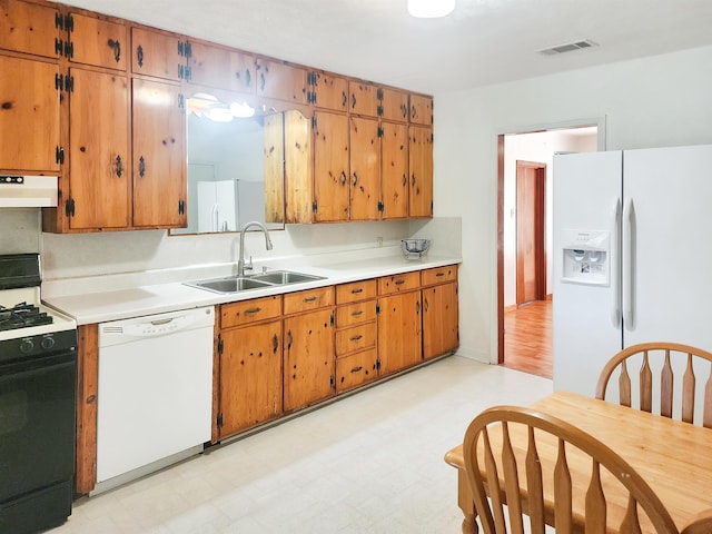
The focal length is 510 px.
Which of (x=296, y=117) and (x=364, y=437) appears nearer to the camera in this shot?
(x=364, y=437)

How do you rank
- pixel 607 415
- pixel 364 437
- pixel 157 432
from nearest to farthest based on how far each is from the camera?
1. pixel 607 415
2. pixel 157 432
3. pixel 364 437

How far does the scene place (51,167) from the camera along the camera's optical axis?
254 centimetres

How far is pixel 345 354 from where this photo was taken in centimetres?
369

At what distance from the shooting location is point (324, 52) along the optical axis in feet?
11.1

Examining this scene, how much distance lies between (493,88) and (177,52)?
263 centimetres

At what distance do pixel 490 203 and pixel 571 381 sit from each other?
179 cm

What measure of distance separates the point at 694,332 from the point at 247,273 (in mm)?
2837

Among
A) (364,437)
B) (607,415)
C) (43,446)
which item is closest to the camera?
(607,415)

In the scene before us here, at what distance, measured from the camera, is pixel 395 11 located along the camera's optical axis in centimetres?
267

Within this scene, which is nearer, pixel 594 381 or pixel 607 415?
pixel 607 415

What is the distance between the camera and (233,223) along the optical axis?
373cm

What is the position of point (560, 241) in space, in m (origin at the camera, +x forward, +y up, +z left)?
(3.24, 0.16, -1.30)

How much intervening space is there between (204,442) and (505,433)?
85.5 inches

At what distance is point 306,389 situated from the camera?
341 centimetres

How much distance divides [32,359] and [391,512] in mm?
1720

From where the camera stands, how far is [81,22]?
2629 mm

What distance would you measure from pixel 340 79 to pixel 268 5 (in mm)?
1429

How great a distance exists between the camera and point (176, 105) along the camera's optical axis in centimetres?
302

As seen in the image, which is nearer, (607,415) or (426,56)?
(607,415)

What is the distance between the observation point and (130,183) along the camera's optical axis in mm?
2852

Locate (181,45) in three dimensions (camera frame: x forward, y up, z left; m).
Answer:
(3.03, 1.32, 1.04)

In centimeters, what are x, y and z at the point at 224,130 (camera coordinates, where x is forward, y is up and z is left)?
(363, 97, 94)
